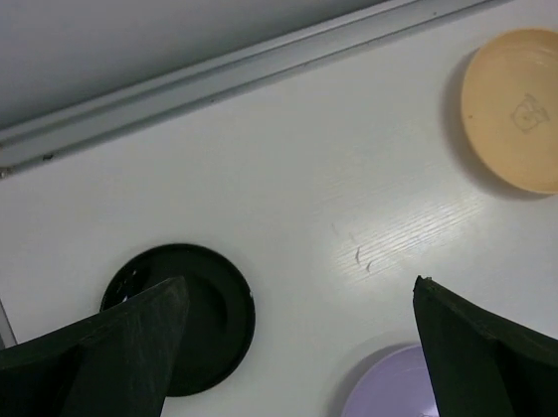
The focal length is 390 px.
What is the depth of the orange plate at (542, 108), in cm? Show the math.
Physical size ≈ 19.6 cm
Edge pixels: (541, 30), (541, 192)
Size in the image = 192 - 30 = 162 px
Distance = focal length * physical size / size in the image = 390 * 19.6 / 162 = 47.2 cm
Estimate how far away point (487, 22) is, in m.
0.47
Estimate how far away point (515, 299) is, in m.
0.44
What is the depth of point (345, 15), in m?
0.45
